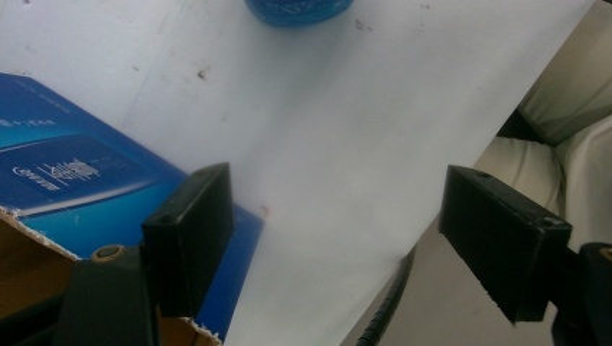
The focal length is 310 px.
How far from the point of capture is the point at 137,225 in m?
0.18

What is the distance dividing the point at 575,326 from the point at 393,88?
241mm

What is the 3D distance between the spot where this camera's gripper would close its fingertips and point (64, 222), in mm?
130

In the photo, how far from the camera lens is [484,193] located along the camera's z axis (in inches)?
3.51

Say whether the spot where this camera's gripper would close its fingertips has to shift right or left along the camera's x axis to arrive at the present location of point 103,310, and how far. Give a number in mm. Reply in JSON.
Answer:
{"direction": "left", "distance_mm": 46}

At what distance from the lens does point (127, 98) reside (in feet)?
0.91

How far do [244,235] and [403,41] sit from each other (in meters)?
0.21

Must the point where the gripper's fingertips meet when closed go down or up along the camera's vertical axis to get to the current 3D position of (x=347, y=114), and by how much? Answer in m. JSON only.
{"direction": "up", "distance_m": 0.061}

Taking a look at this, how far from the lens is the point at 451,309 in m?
1.04

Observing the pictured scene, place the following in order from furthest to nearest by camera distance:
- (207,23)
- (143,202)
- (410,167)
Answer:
1. (410,167)
2. (207,23)
3. (143,202)

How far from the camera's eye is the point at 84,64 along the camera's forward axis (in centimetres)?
27.2

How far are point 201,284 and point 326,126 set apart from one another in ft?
0.72

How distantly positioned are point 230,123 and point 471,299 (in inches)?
42.22

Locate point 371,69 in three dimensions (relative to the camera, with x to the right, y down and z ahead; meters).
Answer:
(0.058, -0.092, 0.277)

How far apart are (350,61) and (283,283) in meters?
0.22

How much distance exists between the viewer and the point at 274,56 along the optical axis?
0.896 feet

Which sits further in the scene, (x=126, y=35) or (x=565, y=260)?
(x=126, y=35)

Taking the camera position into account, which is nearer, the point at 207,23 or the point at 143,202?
the point at 143,202

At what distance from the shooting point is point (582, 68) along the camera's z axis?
0.41 m

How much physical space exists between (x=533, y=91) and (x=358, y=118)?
1.091 ft

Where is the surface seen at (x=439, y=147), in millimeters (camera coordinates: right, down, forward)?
(124, -24, 292)

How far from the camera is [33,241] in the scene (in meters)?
0.24

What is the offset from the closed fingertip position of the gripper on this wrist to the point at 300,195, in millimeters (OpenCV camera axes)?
(-15, 13, 184)

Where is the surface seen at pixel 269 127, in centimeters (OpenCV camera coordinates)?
(-3.4, -4.2, 28.5)

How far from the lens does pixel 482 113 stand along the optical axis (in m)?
0.29

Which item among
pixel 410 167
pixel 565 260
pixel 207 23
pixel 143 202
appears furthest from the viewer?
pixel 410 167

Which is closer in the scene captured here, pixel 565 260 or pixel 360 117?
pixel 565 260
